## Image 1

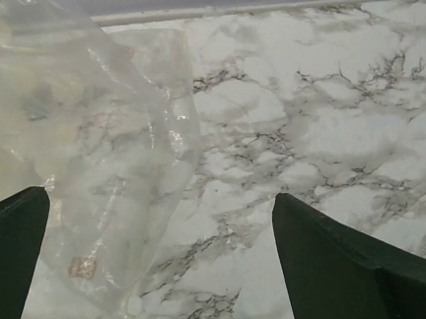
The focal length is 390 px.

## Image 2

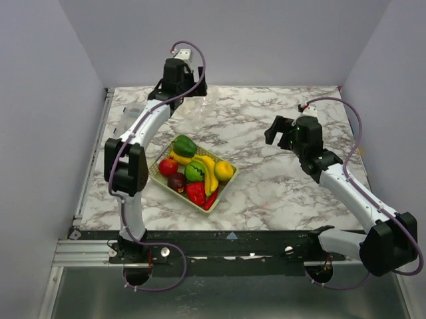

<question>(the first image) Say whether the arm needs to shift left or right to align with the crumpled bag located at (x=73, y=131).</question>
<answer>Left</answer>
